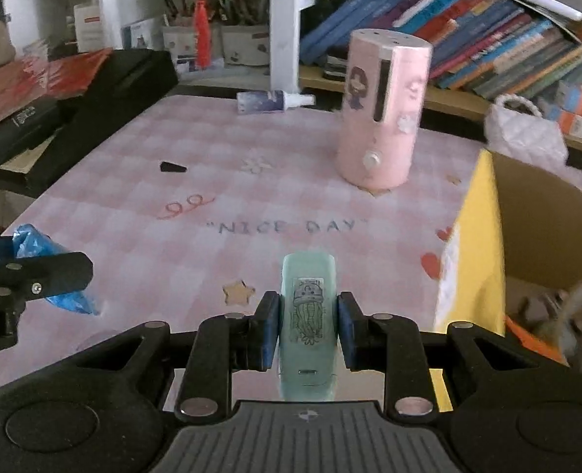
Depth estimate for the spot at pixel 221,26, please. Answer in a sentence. The camera is 651 millimeters from the spot at pixel 221,26.
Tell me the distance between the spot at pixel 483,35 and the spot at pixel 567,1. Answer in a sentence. The distance is about 237 millimeters.
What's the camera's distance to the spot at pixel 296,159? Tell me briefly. 441 millimeters, roughly.
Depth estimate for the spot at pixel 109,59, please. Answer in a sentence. It's 572 millimeters away.
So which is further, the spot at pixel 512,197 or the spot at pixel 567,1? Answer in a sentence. I'd go with the spot at pixel 567,1.
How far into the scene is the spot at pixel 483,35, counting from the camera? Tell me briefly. Depth: 468 millimeters.
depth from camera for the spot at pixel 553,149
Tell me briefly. Depth: 414 millimeters.
